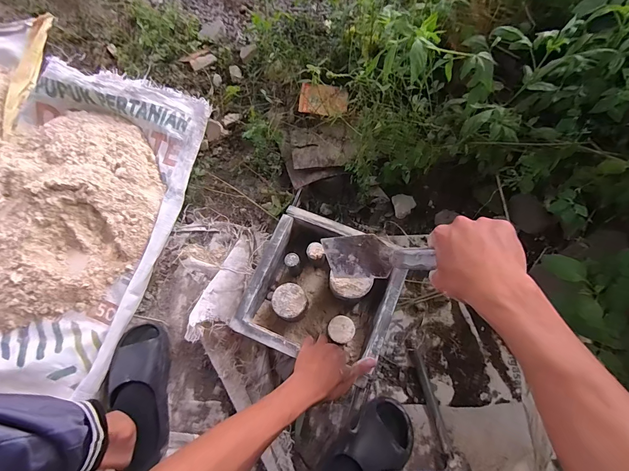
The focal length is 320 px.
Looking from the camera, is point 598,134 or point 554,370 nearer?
point 554,370

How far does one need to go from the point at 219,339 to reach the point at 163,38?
0.812 meters

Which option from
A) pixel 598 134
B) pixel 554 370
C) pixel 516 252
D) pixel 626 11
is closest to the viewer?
pixel 554 370

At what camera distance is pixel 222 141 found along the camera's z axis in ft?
2.695

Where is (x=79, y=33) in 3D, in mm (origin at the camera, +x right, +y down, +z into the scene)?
(-684, -589, 942)

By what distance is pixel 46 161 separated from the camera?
0.756 meters

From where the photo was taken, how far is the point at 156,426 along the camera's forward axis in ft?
1.939

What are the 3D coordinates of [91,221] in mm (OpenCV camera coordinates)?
(-497, -32, 724)

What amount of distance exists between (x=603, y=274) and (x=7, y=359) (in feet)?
3.408

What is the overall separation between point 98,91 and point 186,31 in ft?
0.941

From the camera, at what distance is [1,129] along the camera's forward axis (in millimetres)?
829

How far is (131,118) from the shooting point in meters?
0.801

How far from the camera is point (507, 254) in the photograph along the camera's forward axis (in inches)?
11.47

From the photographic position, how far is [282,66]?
791 millimetres

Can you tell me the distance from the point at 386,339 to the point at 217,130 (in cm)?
63.5

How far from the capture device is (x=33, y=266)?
670 millimetres

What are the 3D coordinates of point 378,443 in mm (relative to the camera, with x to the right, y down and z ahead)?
(108, 350, 545)

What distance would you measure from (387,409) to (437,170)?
48.6 centimetres

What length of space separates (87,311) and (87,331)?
43 mm

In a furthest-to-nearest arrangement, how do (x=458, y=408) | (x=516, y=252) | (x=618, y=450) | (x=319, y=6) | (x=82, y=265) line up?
(x=319, y=6), (x=82, y=265), (x=458, y=408), (x=516, y=252), (x=618, y=450)

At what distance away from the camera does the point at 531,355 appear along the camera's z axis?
0.237 metres

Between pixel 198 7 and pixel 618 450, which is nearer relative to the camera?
pixel 618 450

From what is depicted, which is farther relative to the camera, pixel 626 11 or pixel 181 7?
pixel 181 7
